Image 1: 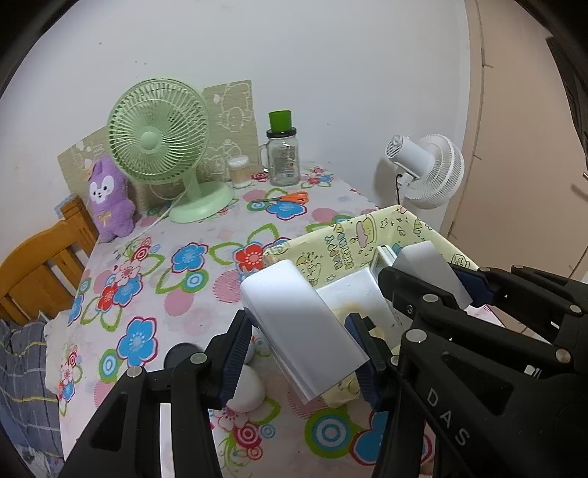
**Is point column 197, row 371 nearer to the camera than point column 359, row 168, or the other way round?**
Point column 197, row 371

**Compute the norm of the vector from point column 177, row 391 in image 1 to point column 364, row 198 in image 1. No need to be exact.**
50 centimeters

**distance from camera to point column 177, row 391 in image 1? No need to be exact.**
5 centimeters

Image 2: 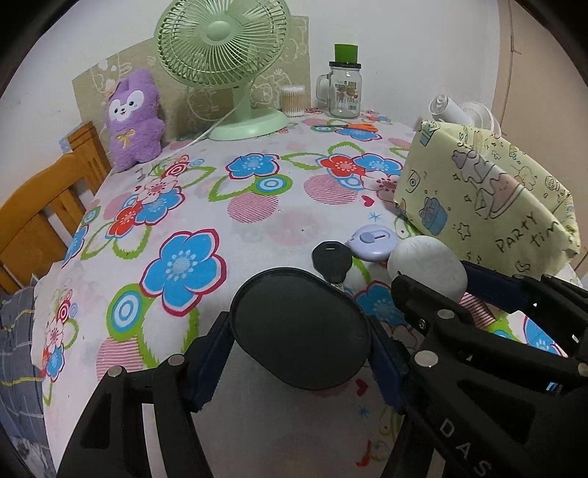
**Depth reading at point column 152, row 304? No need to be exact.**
15 centimeters

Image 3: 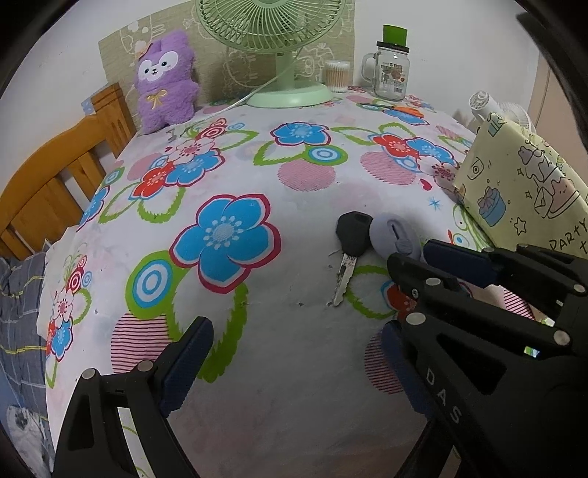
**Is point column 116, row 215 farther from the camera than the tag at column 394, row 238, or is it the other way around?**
Point column 116, row 215

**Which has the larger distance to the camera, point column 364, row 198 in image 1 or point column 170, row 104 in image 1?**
Point column 364, row 198 in image 1

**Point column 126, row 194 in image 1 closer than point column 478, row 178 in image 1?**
Yes

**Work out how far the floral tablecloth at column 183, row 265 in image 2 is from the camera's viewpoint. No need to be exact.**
18 centimeters

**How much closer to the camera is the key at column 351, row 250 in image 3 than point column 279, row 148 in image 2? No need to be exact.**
18 centimeters

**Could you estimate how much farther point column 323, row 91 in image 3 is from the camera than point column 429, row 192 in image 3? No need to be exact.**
16 centimeters

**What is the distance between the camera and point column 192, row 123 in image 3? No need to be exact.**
32 centimeters

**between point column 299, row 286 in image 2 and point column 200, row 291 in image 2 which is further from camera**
Point column 200, row 291 in image 2

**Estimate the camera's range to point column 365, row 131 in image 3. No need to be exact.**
26 centimeters

